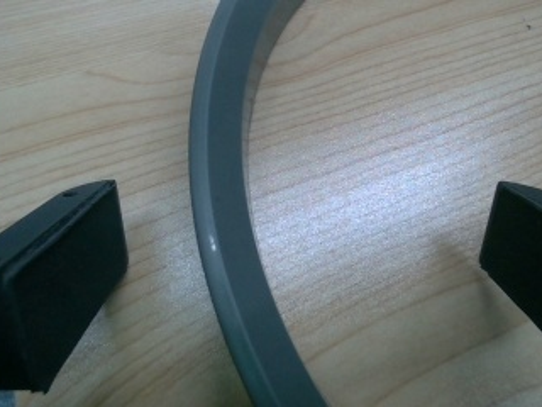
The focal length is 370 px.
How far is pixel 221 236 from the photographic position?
3.10 inches

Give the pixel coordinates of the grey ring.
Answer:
[221, 212]

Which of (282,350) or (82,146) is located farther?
(82,146)

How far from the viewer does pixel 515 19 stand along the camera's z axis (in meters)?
0.13

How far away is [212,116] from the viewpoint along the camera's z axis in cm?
8.8

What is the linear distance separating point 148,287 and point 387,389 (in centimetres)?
6.5

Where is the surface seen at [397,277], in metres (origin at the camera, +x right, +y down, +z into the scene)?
(0.034, 0.020, 0.097)

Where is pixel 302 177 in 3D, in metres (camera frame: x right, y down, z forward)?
(0.009, -0.008, 0.107)

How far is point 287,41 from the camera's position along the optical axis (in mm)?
124

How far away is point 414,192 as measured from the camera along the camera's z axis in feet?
0.35

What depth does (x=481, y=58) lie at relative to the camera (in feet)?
0.41

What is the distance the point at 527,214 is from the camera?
0.07m

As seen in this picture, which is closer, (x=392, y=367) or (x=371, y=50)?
(x=392, y=367)

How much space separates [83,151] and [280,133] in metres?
0.06

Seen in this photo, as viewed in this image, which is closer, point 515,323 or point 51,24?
point 515,323

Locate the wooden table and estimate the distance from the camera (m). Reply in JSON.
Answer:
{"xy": [398, 170], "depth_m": 0.108}

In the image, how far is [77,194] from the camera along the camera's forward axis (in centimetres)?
7.7

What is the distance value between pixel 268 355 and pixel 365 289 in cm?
3.6
